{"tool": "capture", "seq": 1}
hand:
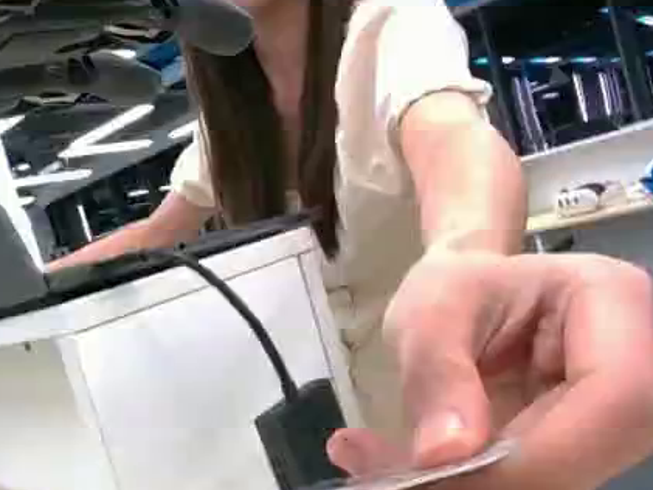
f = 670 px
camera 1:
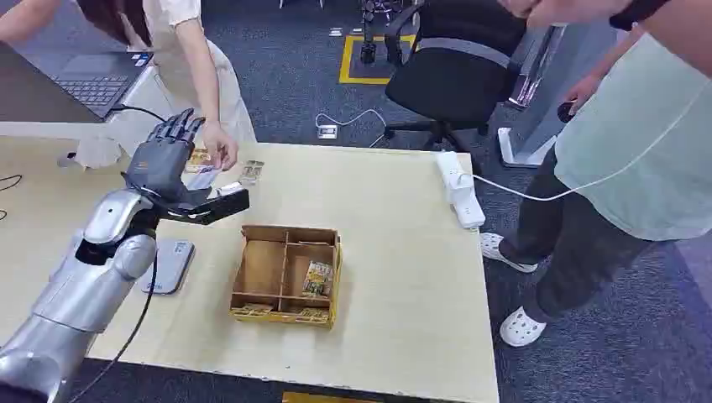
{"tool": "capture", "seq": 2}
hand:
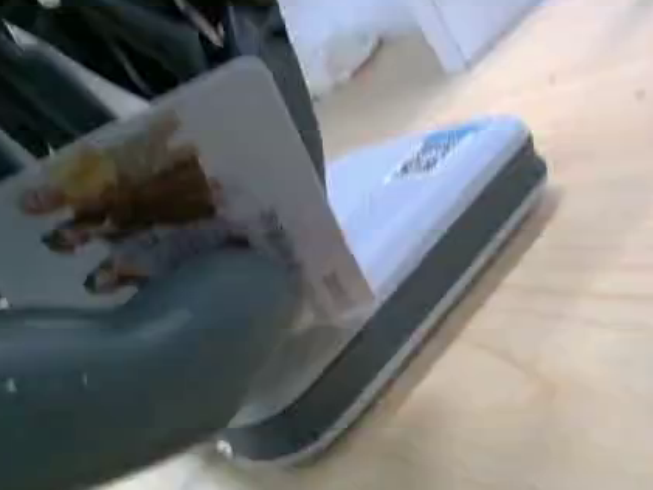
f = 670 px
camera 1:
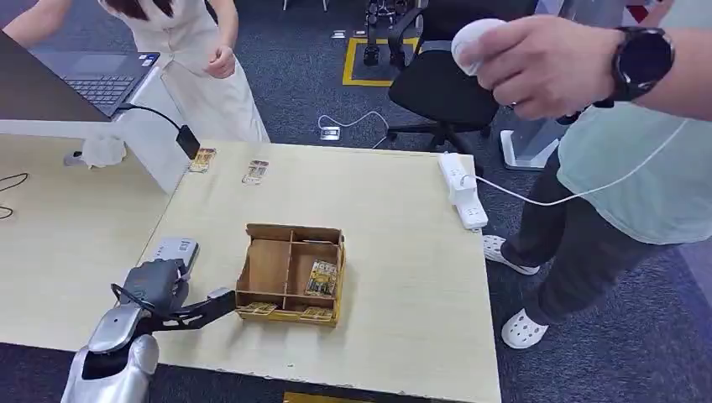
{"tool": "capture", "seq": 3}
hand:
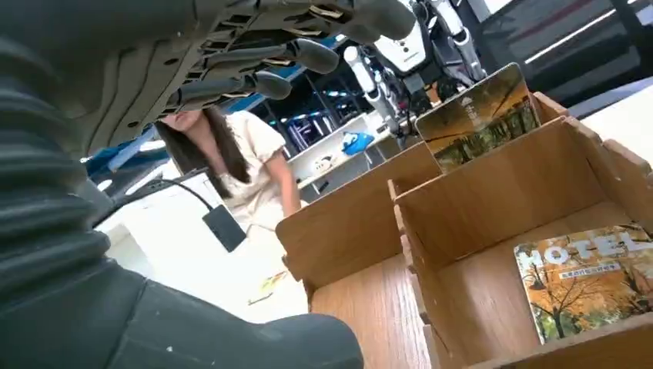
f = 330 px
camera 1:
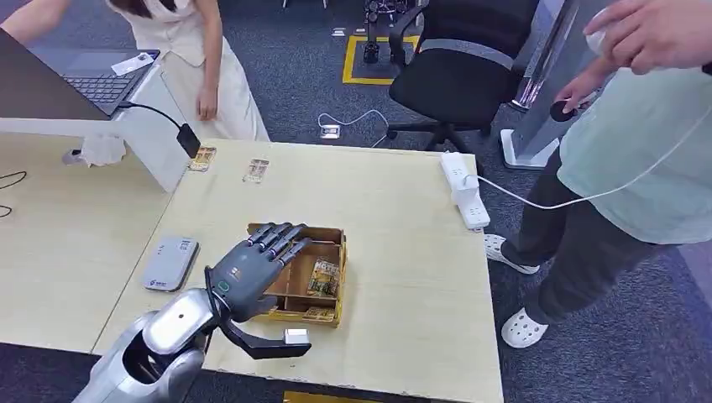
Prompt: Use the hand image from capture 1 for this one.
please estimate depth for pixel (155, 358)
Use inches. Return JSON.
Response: {"value_in": 15}

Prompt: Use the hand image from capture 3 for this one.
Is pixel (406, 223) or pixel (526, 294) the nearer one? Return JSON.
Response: {"value": "pixel (526, 294)"}

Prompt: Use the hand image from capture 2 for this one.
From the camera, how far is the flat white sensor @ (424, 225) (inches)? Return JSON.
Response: {"value_in": 7}

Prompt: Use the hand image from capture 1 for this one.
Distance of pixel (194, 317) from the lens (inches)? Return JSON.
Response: {"value_in": 16}

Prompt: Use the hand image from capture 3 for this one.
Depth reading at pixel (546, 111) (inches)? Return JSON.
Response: {"value_in": 7}

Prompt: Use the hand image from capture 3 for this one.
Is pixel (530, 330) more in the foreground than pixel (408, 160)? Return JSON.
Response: {"value": true}

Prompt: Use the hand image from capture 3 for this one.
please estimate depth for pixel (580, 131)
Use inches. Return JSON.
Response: {"value_in": 6}

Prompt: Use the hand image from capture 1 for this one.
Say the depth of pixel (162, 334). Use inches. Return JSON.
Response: {"value_in": 15}

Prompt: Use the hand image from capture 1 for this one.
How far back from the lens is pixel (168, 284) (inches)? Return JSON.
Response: {"value_in": 16}

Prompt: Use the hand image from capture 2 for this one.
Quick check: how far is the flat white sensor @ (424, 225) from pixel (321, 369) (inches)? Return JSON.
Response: {"value_in": 2}

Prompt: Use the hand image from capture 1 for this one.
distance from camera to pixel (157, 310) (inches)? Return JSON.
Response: {"value_in": 15}

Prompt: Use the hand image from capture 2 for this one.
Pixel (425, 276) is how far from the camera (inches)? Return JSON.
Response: {"value_in": 7}

